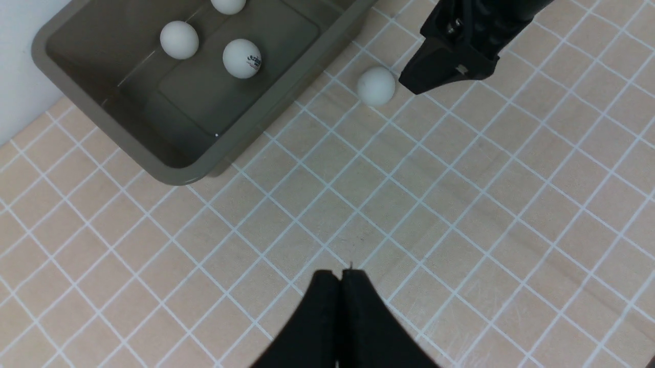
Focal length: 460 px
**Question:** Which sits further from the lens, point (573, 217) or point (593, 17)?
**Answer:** point (593, 17)

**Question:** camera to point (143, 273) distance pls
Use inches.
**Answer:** 17.7

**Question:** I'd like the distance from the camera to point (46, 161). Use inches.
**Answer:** 19.6

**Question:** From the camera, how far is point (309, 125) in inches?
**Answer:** 19.2

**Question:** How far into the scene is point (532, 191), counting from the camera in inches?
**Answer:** 17.5

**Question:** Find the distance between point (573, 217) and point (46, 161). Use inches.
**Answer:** 21.2

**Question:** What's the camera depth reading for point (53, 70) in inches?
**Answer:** 16.7

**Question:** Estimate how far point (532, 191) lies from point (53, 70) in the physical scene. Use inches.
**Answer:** 18.1

